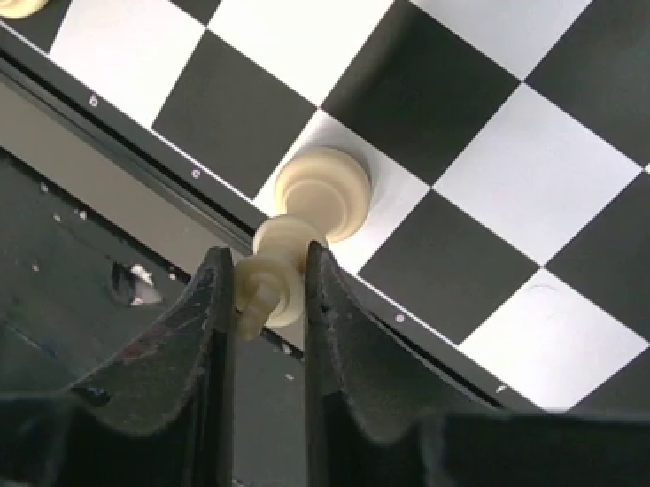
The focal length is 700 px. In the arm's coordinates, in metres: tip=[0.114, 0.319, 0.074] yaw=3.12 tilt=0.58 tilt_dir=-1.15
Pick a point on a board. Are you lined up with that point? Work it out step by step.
Board: pixel (312, 2)
Going straight down, the gripper lands at: (289, 240)
Error right in the image ~ -0.002 m
Error up in the image ~ 0.049 m
Image right, in the arm's axes = (cos(yaw), sin(yaw)) = (cos(3.12), sin(3.12)) = (-1.000, 0.022)
Image up, in the arm's axes = (-sin(yaw), cos(yaw)) = (-0.022, -1.000)
Move = error right * image right + error up * image up = -0.002 * (-1.000, 0.022) + 0.049 * (-0.022, -1.000) = (0.001, -0.049) m
New position = tip + move = (0.114, 0.319) + (0.001, -0.049) = (0.115, 0.270) m
Length of the move = sqrt(0.001**2 + (-0.049)**2) = 0.049 m
Lined up (within 0.02 m)? 0.049 >= 0.02, so no
